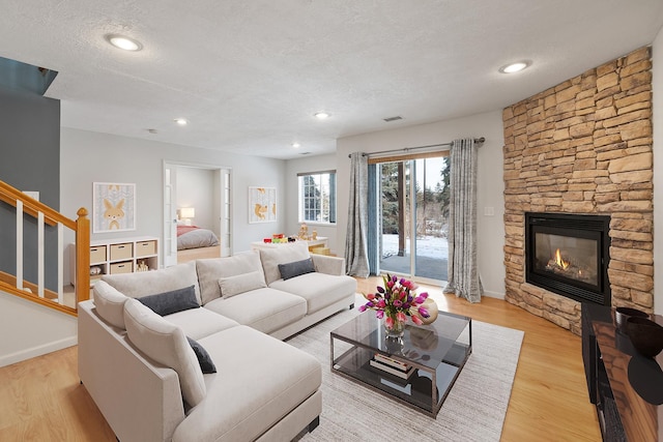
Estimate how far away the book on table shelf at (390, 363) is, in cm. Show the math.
Edge pixels: (374, 356), (409, 369)
Physical size ≈ 27.7 cm
Size in pixels = √((409 - 374)² + (369 - 356)²) = 37 px
Focal length ≈ 300 px
Distance from the camera = focal length × physical size / size in pixels = 300 × 27.7 / 37 = 224.6 cm
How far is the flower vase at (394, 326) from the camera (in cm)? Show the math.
Edge pixels: (384, 325), (405, 325)
Physical size ≈ 16.2 cm
Size in pixels = 405 - 384 = 21 px
Distance from the camera = focal length × physical size / size in pixels = 300 × 16.2 / 21 = 231.4 cm
